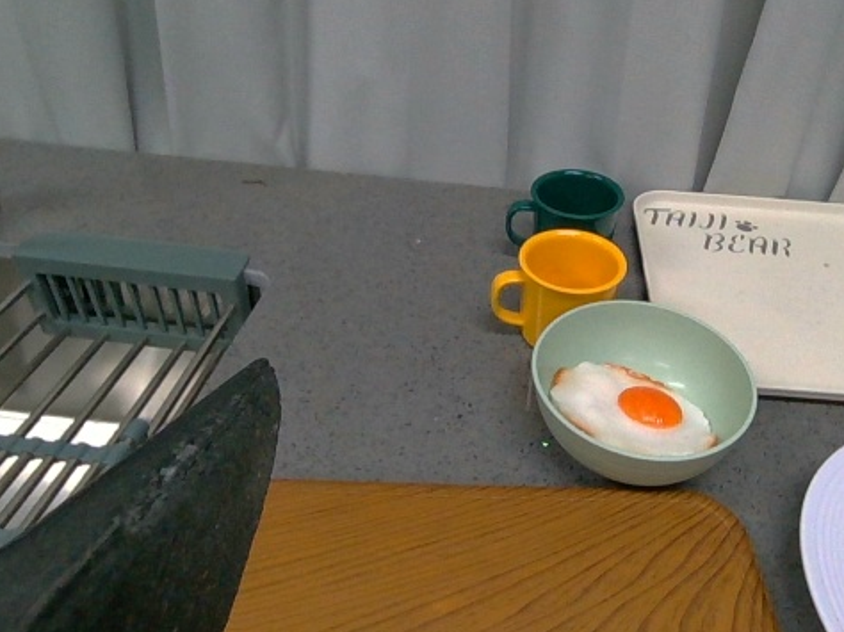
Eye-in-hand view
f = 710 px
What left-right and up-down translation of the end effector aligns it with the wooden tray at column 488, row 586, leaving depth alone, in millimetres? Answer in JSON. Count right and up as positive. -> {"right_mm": -17, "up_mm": -253}
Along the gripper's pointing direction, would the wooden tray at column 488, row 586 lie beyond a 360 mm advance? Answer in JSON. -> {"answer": false}
